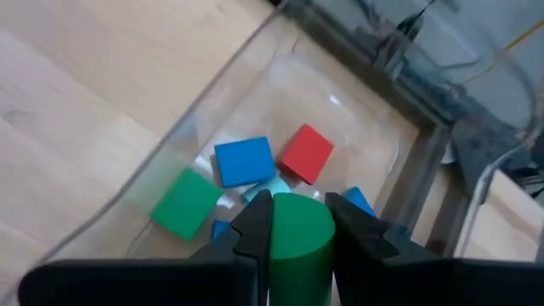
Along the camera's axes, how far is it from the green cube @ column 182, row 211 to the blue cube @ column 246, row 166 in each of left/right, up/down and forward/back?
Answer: 3.9 cm to the right / 2.7 cm up / 1.9 cm forward.
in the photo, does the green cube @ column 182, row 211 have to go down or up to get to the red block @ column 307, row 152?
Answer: Up.
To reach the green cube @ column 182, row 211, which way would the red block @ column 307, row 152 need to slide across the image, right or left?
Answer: Left.
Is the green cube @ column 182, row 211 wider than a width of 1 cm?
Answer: Yes.
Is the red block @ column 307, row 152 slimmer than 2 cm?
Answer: No.
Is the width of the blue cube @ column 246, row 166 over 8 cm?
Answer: No.
